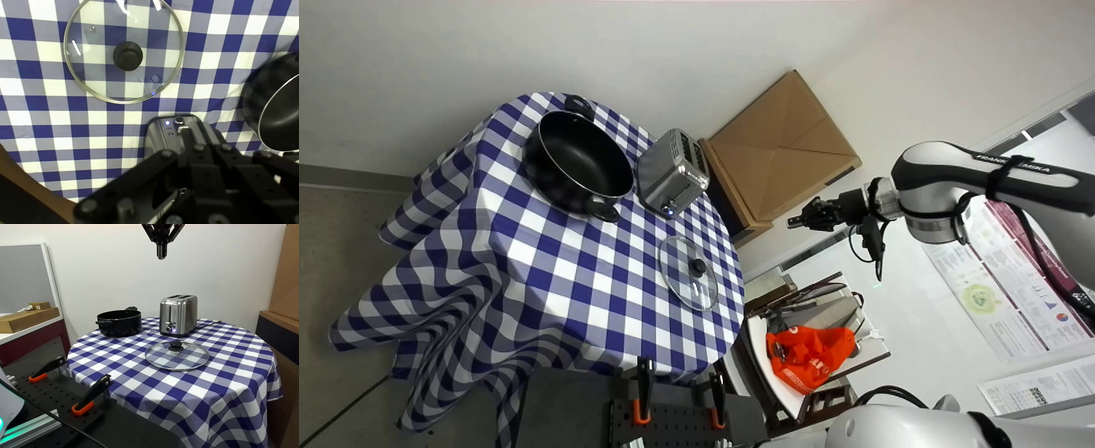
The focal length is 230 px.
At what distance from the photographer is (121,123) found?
1.904 ft

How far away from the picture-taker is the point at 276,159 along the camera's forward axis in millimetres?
117

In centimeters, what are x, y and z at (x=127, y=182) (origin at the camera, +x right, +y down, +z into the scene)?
(-0.9, 3.0, 9.7)

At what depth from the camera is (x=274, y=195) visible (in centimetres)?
8.5

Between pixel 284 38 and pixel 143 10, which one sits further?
pixel 284 38

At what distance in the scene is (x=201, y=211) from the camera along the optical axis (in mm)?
78

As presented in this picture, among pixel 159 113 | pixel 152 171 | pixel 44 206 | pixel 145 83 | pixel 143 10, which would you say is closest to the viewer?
pixel 152 171

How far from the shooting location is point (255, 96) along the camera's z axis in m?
0.52

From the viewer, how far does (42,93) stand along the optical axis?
1.665ft

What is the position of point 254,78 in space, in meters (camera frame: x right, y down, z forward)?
(0.251, -0.080, 0.541)

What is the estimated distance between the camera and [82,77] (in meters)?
0.50

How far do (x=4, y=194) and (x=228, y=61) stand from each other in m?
0.81

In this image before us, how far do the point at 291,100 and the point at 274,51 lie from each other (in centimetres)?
15.4

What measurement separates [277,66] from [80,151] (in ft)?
1.71

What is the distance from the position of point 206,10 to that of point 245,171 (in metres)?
0.43

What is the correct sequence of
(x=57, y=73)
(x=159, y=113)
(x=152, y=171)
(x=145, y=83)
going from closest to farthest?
(x=152, y=171) < (x=57, y=73) < (x=145, y=83) < (x=159, y=113)

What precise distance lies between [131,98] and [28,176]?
1.970 feet

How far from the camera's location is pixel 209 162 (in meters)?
0.11

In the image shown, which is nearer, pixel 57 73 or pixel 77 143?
pixel 57 73

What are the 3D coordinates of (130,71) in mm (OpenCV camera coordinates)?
(-43, -89, 507)

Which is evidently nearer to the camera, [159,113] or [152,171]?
[152,171]

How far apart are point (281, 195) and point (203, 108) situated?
512 millimetres

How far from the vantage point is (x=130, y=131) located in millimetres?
597
